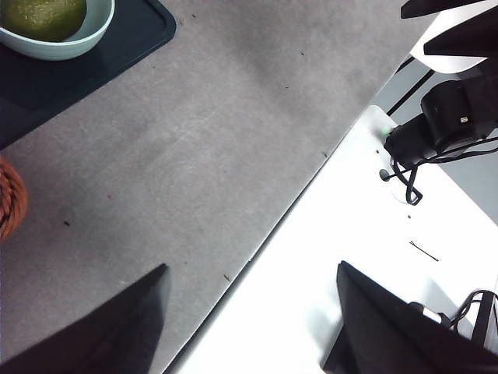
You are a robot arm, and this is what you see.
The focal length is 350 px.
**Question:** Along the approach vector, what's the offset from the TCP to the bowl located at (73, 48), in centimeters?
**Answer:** The bowl located at (73, 48) is 25.0 centimeters ahead.

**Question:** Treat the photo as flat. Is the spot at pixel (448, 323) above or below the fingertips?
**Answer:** In the photo, the spot at pixel (448, 323) is below the fingertips.

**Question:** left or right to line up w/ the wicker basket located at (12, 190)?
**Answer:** Pretty sure it's left.

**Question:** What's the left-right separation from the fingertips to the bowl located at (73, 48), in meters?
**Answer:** Looks like 0.170 meters left.

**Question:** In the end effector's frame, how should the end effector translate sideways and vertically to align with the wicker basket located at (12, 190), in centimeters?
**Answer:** Go 17.4 centimeters left and 2.0 centimeters down.

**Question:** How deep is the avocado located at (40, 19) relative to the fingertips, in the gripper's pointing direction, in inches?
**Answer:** Around 10.4 inches forward.

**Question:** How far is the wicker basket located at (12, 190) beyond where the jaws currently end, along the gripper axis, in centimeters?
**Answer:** Approximately 13.2 centimeters.

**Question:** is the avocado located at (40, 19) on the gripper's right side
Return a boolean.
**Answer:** false

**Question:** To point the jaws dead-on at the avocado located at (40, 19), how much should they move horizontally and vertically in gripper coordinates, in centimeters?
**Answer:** Move 20.3 centimeters left and 10.2 centimeters up.

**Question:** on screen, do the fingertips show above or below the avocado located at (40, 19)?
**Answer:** The fingertips appear below the avocado located at (40, 19) in the photo.

